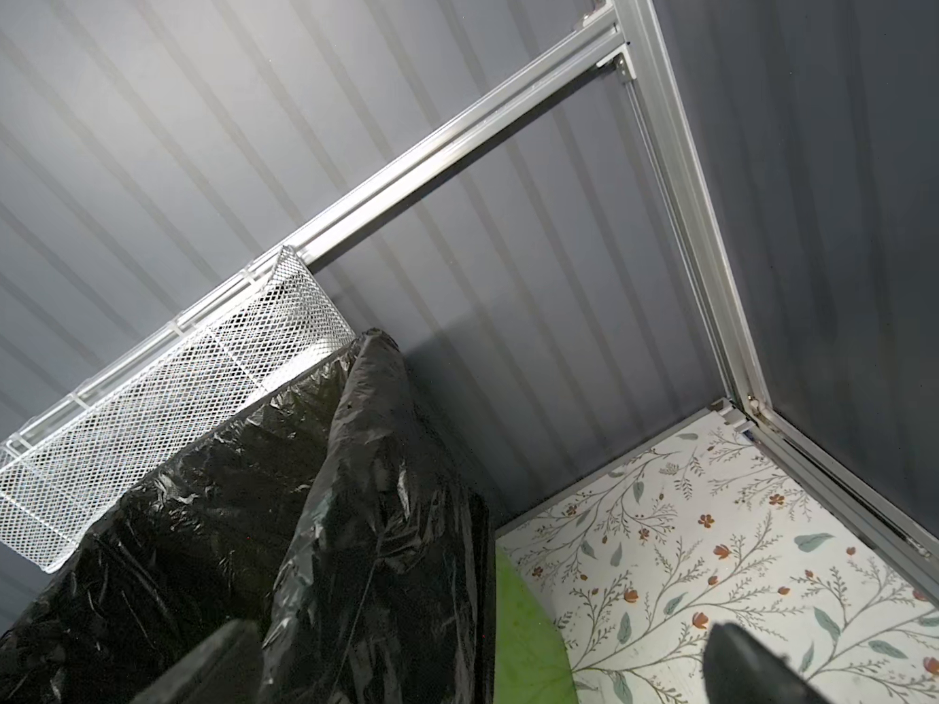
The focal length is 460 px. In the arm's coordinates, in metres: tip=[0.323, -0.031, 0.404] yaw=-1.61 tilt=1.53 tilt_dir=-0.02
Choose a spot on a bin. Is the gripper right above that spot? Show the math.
Bin: at (532, 680)
Going straight down, the gripper lands: below the image
Gap right in the image ≈ -0.108 m
Gap up in the image ≈ 0.162 m
Image right, in the arm's axes = (cos(yaw), sin(yaw)) = (cos(-1.61), sin(-1.61)) = (-0.039, -0.999)
Image up, in the arm's axes = (-sin(yaw), cos(yaw)) = (0.999, -0.039)
Move = gap right × image right + gap up × image up = -0.108 × (-0.039, -0.999) + 0.162 × (0.999, -0.039) = (0.166, 0.102) m
Target = tip + move = (0.323, -0.031) + (0.166, 0.102) = (0.489, 0.071) m
Length of the move = √(0.166² + 0.102²) = 0.195 m
Lined up (within 0.02 m)? 0.195 ≥ 0.02, so no
